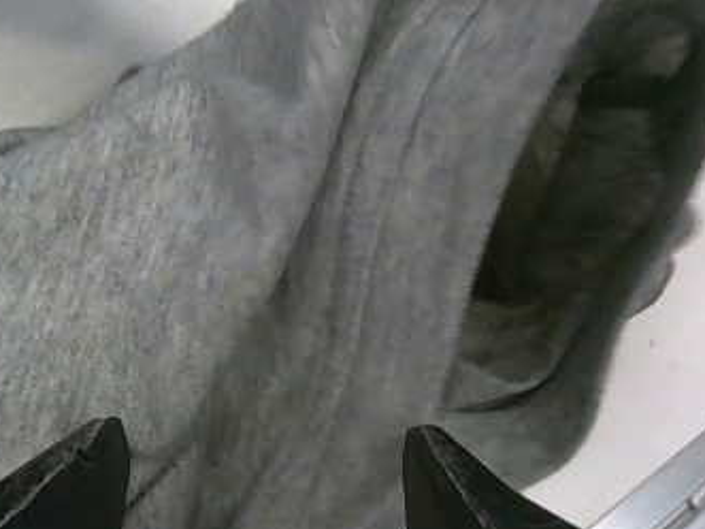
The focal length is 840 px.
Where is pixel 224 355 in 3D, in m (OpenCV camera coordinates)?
(-0.024, 0.017, 0.155)

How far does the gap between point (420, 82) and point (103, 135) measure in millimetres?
63

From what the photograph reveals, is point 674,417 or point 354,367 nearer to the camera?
point 354,367

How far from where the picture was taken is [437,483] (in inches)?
4.53

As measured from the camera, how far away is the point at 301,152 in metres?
0.14

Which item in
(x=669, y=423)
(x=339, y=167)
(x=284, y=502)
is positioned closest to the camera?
(x=339, y=167)

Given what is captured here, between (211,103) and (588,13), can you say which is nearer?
(588,13)

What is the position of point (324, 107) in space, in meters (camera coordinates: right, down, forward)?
(-0.005, -0.025, 0.141)

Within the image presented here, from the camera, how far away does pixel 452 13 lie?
0.432 ft

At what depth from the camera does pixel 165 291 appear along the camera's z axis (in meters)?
0.15

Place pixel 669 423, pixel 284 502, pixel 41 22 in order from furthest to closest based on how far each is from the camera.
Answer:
pixel 669 423 → pixel 41 22 → pixel 284 502

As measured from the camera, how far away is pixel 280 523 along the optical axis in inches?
6.68

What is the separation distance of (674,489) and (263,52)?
0.835 feet

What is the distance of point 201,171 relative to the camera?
156 millimetres

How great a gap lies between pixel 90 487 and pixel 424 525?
51mm

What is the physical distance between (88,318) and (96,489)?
3.6 centimetres

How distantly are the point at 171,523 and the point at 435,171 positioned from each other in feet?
0.28

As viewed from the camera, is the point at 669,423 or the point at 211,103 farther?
the point at 669,423

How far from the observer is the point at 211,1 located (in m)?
0.30

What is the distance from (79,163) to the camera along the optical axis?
157 millimetres

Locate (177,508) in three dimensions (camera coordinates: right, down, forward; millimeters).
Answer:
(-35, 48, 160)

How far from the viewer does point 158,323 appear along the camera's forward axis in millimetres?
152

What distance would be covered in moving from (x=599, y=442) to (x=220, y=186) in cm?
21.8
